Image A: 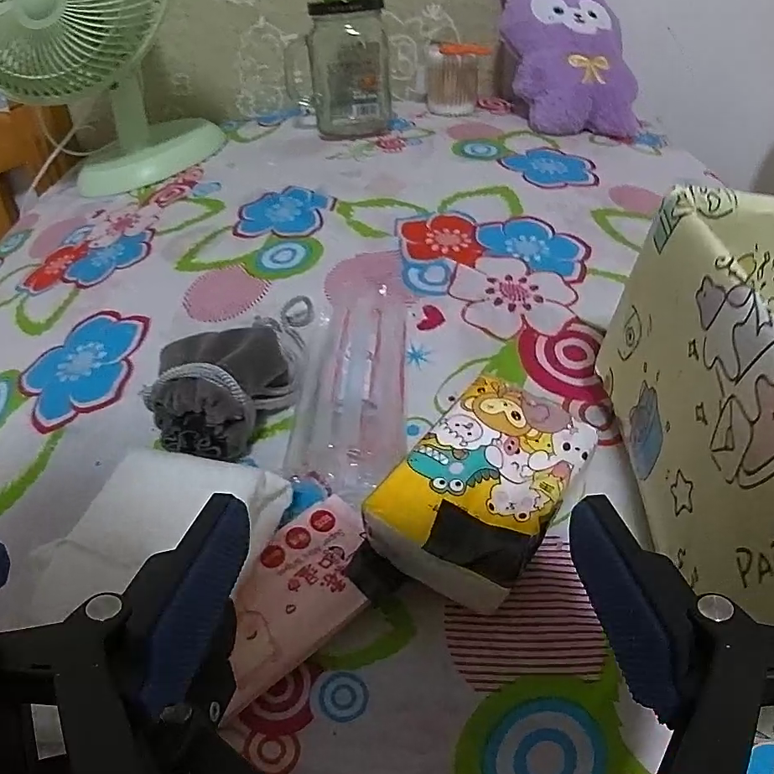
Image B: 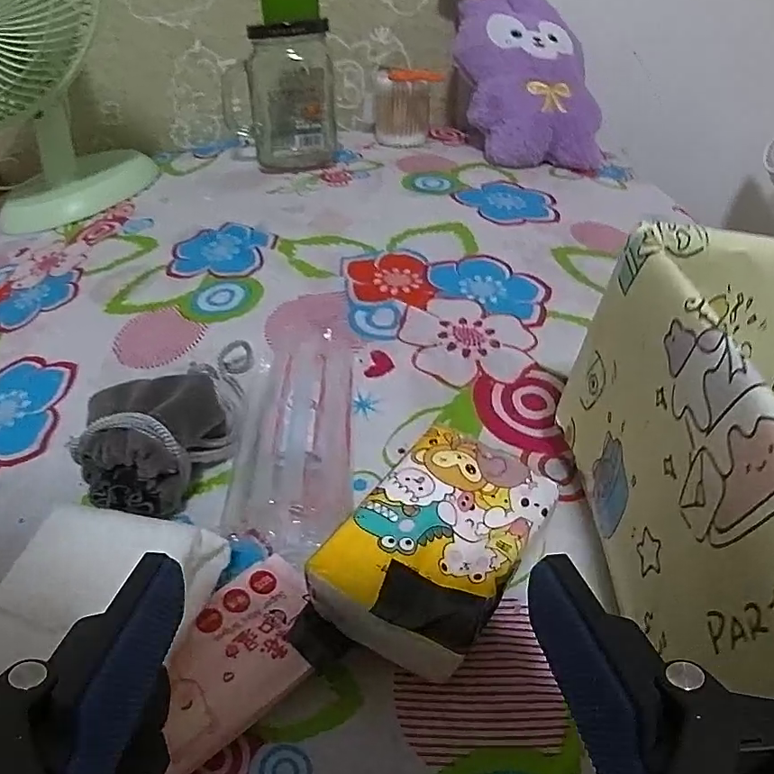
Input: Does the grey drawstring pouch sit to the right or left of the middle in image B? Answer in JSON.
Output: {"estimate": "left"}
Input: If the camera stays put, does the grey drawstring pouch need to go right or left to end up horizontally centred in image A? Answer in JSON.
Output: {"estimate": "right"}
